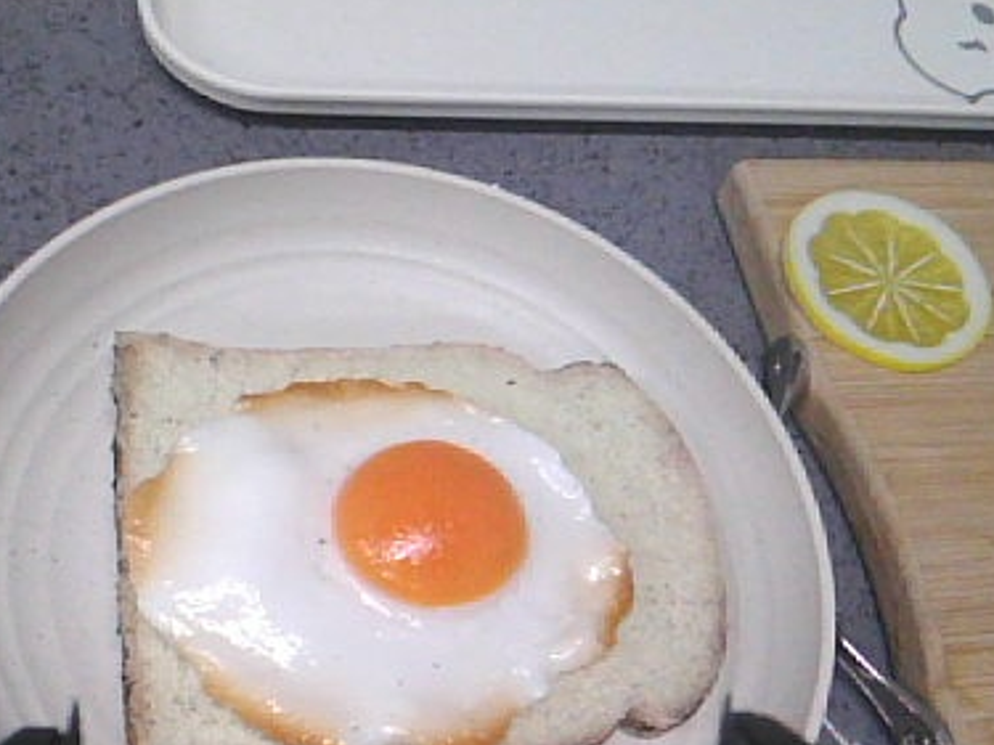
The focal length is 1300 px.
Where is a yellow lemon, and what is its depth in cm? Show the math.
Position in the image: (881, 274)
Edges: (788, 230), (984, 328)
Span in pixels = sqrt((984 - 788)^2 + (328 - 230)^2) = 219 px
Actual span: about 5.9 cm
Depth = focal length * actual span / span in pixels = 1300 * 5.9 / 219 = 35.0 cm
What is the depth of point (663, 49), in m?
0.414
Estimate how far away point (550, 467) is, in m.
0.294
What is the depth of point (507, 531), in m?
0.280
